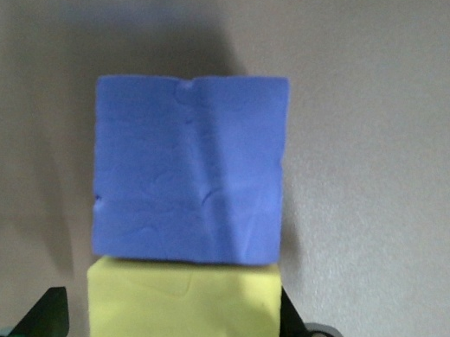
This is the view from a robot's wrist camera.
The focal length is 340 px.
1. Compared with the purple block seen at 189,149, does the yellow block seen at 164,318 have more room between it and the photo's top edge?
yes
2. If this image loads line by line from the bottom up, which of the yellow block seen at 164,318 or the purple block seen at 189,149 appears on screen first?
the yellow block
